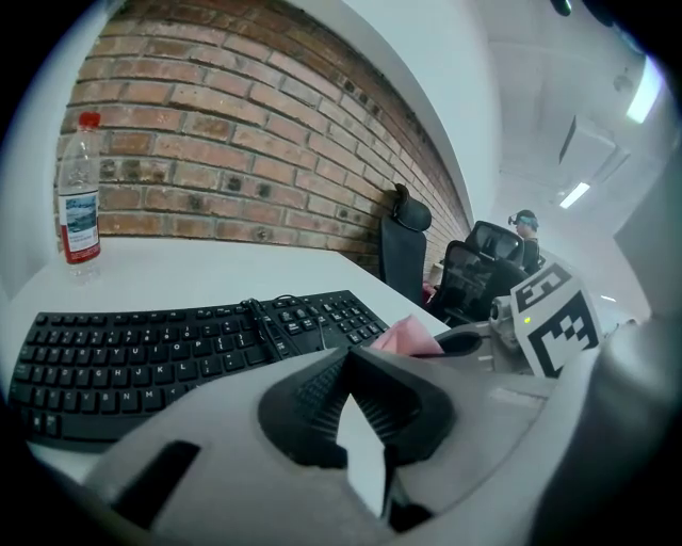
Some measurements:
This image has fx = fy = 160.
the spot at (x=317, y=228) depth (from camera): 53.7 cm.
the spot at (x=382, y=286) camera range: 44.7 cm.
the spot at (x=325, y=328) depth (from camera): 18.4 cm.
depth to the spot at (x=306, y=230): 51.4 cm.
sensor-to-spot at (x=264, y=247) distance: 42.0 cm.
